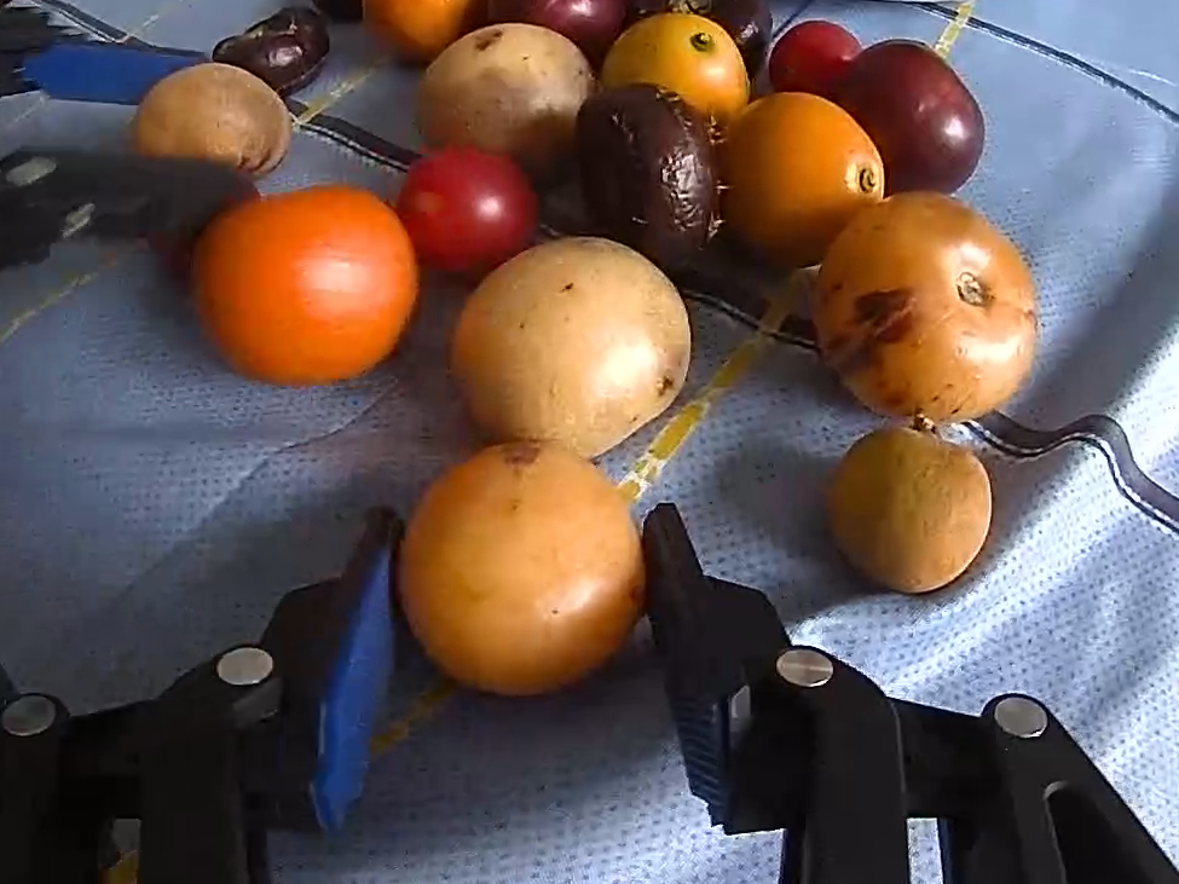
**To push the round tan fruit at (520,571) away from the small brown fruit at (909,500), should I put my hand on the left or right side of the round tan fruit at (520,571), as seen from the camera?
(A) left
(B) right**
B

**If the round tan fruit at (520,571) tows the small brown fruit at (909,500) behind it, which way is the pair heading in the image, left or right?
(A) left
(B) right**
A

